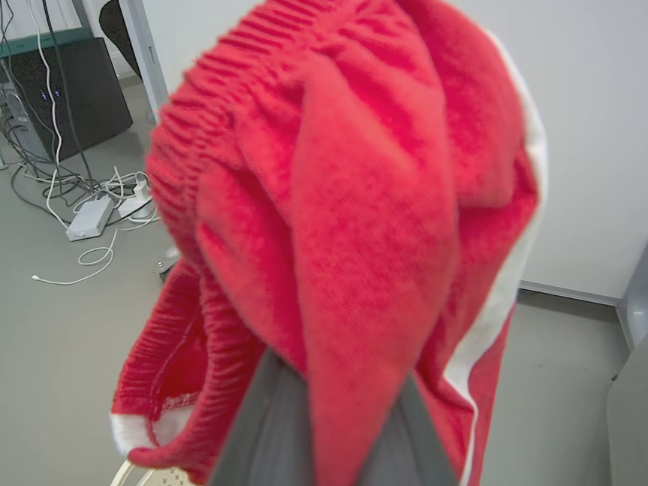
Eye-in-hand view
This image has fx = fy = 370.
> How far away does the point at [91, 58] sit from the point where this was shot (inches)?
About 63.9in
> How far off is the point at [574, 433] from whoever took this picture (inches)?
About 21.3in
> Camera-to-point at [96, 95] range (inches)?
About 66.8in
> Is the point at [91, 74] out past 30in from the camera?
Yes
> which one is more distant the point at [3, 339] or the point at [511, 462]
The point at [3, 339]
